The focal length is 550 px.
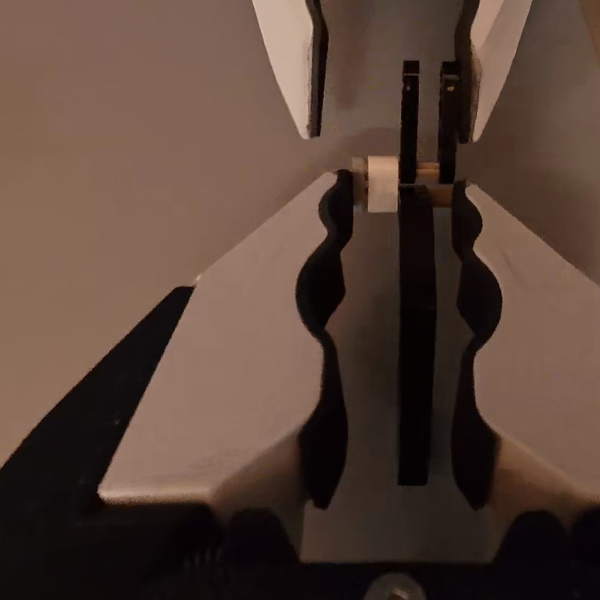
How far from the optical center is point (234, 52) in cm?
18.3

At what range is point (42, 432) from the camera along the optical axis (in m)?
0.080

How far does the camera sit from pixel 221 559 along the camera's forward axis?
7.0cm

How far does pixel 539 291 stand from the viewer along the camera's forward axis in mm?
88

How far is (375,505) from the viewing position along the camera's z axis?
5.87 inches

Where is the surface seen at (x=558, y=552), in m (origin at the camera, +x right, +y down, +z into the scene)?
(0.028, 0.026, 0.057)

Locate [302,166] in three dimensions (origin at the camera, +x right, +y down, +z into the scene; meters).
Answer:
(0.002, -0.043, 0.172)

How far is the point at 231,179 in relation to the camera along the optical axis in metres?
0.173

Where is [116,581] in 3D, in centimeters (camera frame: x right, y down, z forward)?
(-1.7, 2.8, 6.4)

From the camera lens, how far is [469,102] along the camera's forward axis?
0.409 feet

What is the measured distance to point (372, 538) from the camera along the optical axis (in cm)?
14.8

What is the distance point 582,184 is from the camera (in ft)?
0.527
